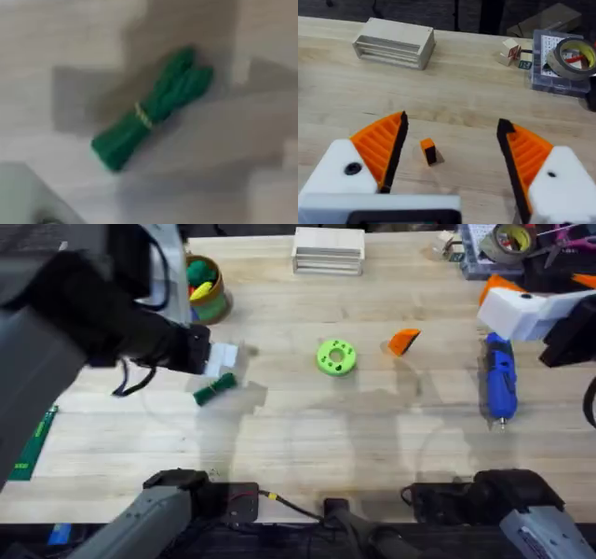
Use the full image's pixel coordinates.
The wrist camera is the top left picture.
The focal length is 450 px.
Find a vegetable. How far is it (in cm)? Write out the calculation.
Location: (152, 108)
Edge pixels: (102, 160), (196, 65)
Apparent span = √((196 − 102)² + (160 − 65)²) = 134 px
Real span ≈ 9.0 cm
Depth = focal length × real span ÷ apparent span = 450 × 9.0 ÷ 134 = 30.2 cm
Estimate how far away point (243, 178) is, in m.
0.334
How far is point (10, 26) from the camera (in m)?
0.309
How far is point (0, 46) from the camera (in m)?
0.312
